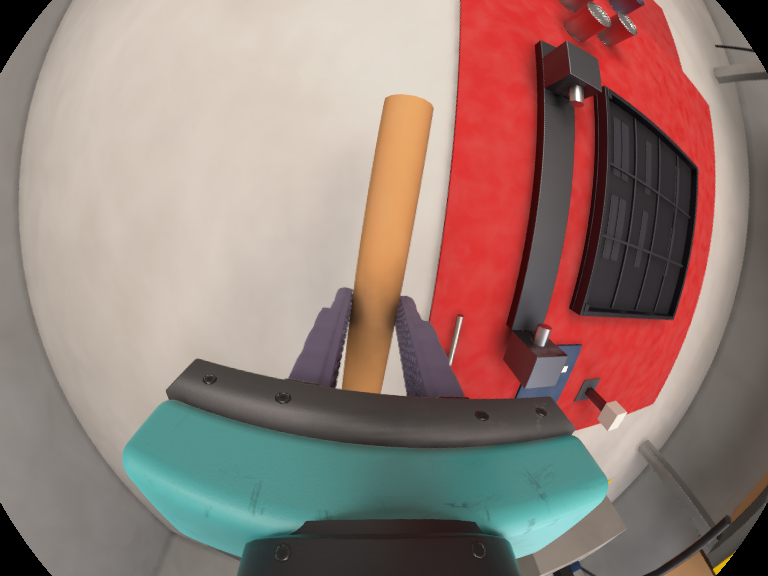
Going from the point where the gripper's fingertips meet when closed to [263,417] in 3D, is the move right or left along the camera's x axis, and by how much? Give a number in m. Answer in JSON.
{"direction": "left", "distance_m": 0.023}

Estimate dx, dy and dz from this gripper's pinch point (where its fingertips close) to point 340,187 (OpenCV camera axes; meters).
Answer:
(-0.057, -0.165, 0.166)

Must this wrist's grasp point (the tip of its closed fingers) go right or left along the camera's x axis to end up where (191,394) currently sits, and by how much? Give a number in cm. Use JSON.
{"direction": "left", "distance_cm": 4.6}

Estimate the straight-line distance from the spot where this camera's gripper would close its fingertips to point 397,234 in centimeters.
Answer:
6.4

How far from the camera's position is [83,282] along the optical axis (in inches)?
15.36

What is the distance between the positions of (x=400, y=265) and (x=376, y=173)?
0.06m

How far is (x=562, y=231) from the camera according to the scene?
14.52 inches

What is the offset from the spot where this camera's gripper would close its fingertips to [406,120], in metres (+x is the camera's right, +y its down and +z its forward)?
(0.022, -0.122, -0.061)

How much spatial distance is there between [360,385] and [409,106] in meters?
0.21

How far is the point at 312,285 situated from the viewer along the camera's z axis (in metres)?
0.42

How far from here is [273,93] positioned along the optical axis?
0.32 m

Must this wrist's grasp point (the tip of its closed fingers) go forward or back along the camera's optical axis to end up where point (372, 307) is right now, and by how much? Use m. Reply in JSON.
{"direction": "back", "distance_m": 0.023}

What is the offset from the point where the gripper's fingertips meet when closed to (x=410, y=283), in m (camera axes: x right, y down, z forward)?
(0.050, -0.021, 0.216)

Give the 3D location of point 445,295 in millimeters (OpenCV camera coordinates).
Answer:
(100, 12, 421)

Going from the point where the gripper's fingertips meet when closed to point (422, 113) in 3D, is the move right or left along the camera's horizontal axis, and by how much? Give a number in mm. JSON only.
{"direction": "right", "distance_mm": 33}

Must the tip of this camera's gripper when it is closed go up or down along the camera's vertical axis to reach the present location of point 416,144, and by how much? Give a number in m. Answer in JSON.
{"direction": "up", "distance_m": 0.107}

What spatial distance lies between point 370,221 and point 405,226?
2.3cm

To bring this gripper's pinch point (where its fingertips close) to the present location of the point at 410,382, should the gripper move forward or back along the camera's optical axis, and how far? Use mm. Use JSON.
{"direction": "back", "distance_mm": 86}

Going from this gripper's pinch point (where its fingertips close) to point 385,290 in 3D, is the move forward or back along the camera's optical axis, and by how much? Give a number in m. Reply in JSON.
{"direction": "back", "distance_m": 0.026}

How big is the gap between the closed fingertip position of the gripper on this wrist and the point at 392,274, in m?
0.04
